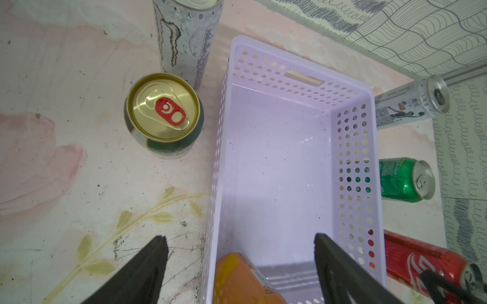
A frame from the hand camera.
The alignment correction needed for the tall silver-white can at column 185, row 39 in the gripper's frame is 4.9cm to the left and 10.0cm up.
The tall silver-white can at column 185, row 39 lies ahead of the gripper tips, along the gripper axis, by 11.3cm.
